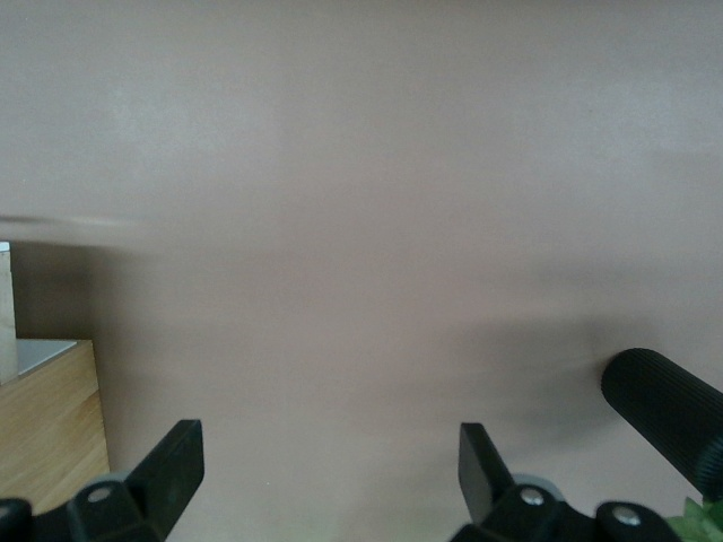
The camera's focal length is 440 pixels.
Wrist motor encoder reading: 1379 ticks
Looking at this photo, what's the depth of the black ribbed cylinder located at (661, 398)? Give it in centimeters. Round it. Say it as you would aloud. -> forty-eight centimetres
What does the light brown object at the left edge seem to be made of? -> Wood
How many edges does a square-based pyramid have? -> Eight edges
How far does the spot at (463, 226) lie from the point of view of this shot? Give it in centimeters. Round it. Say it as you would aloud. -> fifty-five centimetres
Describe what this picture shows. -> Two black gripper fingers reach over a plain, pale surface, with a light wooden object at the left and a black ribbed cylinder beside something green at the right.
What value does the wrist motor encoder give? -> 1379 ticks
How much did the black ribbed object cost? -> I can't tell its price from the photo.
